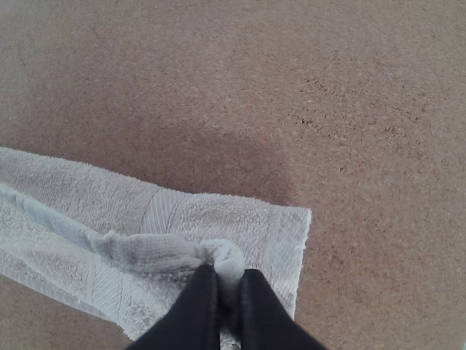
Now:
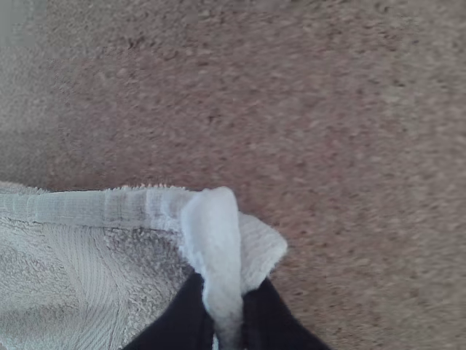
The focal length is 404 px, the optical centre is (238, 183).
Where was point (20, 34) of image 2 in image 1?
[206, 75]
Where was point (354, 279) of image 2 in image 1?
[392, 249]
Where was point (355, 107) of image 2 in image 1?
[404, 177]
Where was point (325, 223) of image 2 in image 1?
[384, 222]
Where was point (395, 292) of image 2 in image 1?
[408, 257]
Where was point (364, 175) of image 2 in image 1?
[403, 204]
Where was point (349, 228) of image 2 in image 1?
[393, 226]
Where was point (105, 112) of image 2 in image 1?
[280, 149]
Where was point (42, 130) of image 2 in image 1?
[218, 145]
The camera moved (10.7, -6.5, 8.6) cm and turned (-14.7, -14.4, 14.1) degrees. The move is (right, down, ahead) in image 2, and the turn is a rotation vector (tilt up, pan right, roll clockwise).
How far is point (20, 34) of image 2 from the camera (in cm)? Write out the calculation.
Match in image 1: (206, 75)
Lens distortion: too large to triangulate
Estimated depth ≈ 13.3 cm
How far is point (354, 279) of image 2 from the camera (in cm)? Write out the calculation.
Match in image 1: (392, 249)
Lens distortion: too large to triangulate
Estimated depth ≈ 9.4 cm
